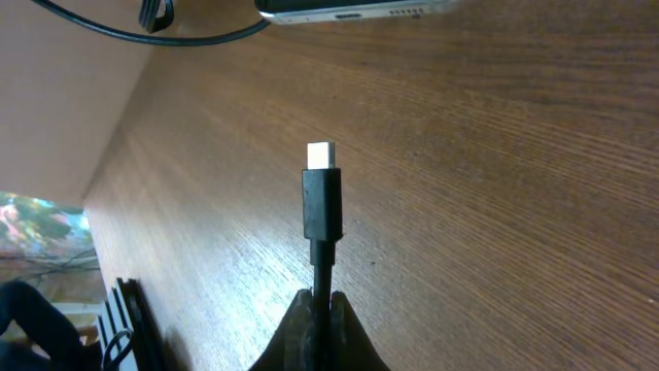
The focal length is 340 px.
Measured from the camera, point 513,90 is 17.9 cm away.
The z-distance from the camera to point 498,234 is 16.4 cm.
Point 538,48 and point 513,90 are 2.5 cm apart.
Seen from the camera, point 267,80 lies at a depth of 33.8 cm.
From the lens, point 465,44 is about 20.6 cm away.
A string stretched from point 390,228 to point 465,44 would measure 12.2 cm.
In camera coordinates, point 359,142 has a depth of 23.8 cm.
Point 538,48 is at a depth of 17.7 cm.
